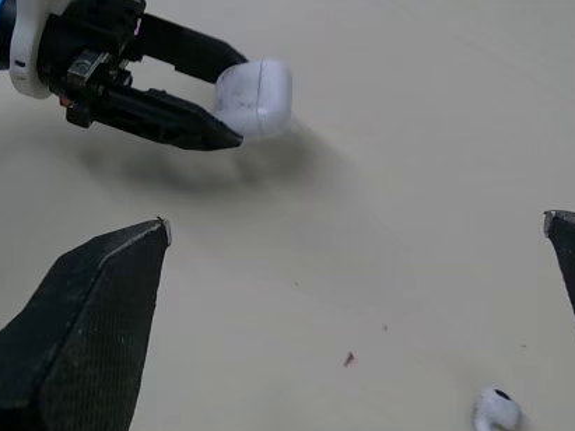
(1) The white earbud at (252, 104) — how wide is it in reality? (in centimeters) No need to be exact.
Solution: 4 cm.
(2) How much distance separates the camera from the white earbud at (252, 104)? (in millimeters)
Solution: 289 mm.
